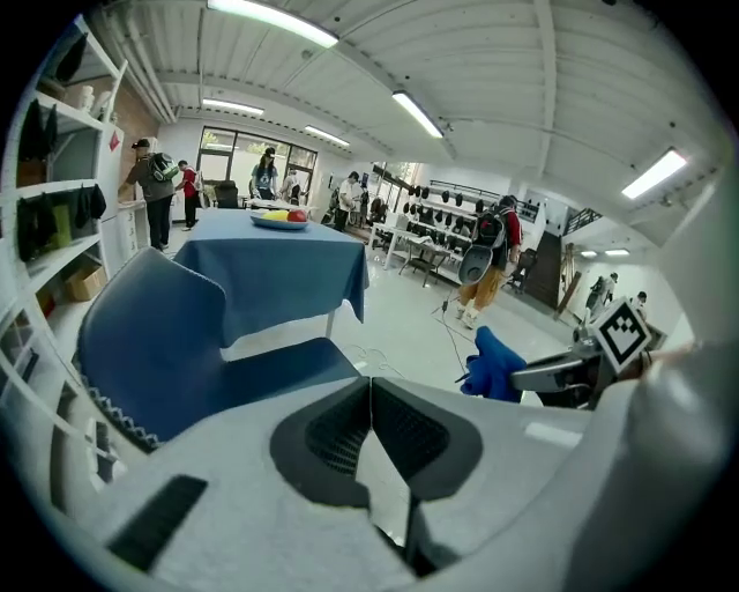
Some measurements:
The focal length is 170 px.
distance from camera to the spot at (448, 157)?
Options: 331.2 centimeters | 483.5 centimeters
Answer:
331.2 centimeters
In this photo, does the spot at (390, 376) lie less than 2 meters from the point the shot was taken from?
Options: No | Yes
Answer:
Yes
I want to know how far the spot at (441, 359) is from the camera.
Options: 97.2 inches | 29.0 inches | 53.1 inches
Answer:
53.1 inches
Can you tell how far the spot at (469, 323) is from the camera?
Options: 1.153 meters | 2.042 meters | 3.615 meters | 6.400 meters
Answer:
2.042 meters
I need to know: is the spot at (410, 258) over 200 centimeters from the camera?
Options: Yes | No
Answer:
Yes
